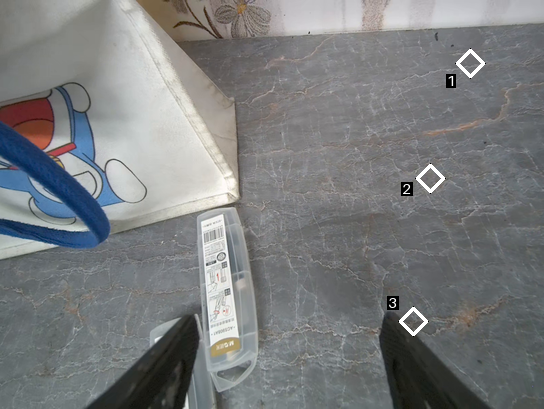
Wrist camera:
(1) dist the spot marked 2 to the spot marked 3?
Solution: ~12.6 cm
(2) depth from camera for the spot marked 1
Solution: ~26.3 cm
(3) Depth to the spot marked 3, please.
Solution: ~17.8 cm
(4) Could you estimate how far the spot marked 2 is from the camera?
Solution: ~21.9 cm
